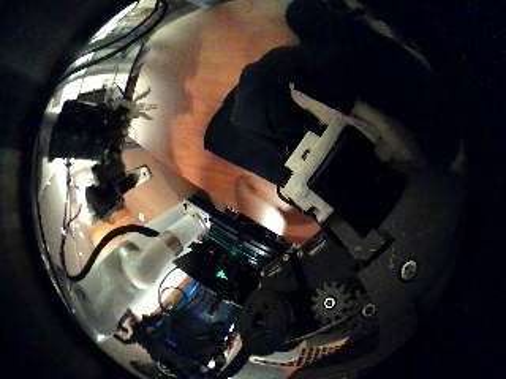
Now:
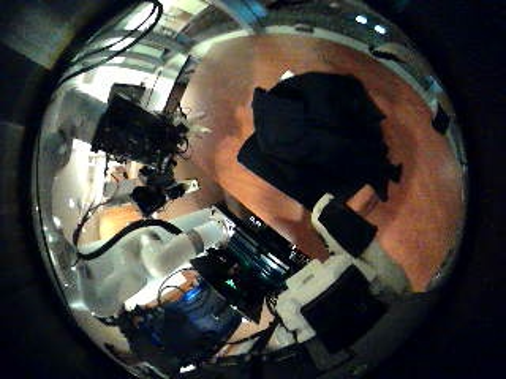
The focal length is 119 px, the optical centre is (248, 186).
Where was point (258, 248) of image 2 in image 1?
[238, 236]
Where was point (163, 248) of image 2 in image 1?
[141, 258]
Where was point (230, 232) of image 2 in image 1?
[207, 225]
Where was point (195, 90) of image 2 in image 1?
[146, 77]
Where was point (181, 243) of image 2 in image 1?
[156, 249]
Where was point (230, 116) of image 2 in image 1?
[179, 94]
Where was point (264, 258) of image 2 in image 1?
[248, 244]
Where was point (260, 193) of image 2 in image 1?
[224, 179]
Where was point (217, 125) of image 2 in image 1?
[168, 108]
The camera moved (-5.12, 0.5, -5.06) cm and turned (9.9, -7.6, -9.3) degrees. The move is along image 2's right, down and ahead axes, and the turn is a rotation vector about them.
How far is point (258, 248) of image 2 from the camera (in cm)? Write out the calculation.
In image 1: (238, 236)
Lens distortion: too large to triangulate
Estimated depth ~ 41.5 cm
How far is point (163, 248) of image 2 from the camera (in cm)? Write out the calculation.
In image 1: (141, 258)
Lens distortion: too large to triangulate
Estimated depth ~ 27.9 cm
